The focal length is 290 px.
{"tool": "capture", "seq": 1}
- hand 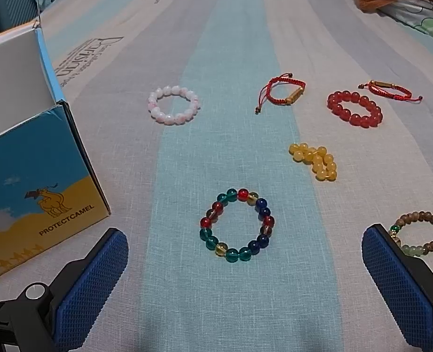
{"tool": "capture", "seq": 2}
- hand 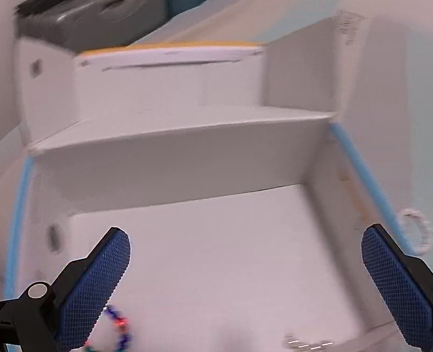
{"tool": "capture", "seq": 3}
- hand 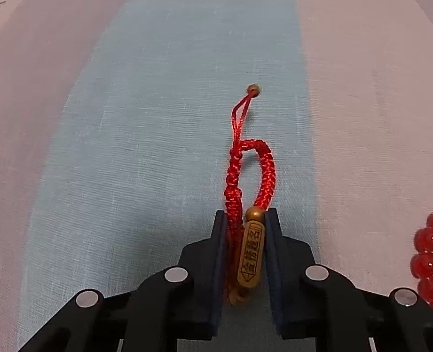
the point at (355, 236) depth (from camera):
12.1 centimeters
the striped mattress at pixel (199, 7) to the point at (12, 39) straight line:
18.0 centimeters
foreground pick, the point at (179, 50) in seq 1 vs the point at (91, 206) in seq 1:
the point at (91, 206) in seq 1
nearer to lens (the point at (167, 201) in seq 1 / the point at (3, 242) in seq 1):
the point at (3, 242) in seq 1
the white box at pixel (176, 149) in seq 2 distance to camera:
29.9 centimeters
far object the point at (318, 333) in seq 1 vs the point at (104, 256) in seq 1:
the point at (318, 333) in seq 1
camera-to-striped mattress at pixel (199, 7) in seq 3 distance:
19.5 centimeters
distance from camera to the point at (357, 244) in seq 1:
21.1 centimeters
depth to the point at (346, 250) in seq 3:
11.9 centimeters
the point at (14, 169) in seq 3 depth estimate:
14.4 centimeters
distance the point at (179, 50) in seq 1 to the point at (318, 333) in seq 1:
48.3 centimeters
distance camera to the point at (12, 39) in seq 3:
19.8 centimeters
